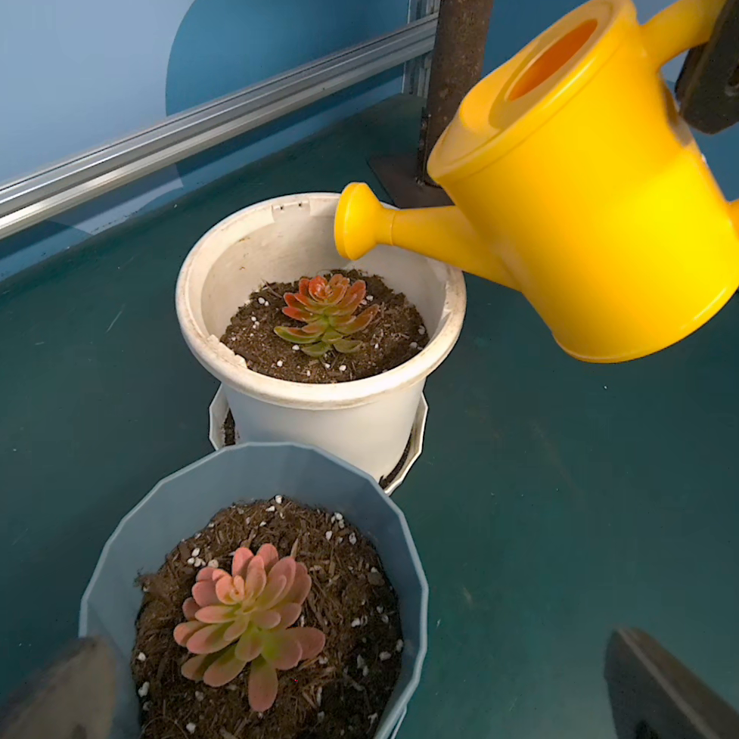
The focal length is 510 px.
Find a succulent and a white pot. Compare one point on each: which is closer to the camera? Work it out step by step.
Succulent: pixel (325, 315), depth ≈ 31.6 cm
White pot: pixel (321, 418), depth ≈ 26.0 cm
Depths: 26.0 < 31.6
Closer to the camera: white pot
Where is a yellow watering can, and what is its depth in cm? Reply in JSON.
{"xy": [603, 199], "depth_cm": 19.5}
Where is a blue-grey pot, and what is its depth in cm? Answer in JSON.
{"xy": [115, 569], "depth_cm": 21.6}
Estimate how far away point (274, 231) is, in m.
0.337
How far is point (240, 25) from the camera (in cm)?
55.6
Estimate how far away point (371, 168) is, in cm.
62.4
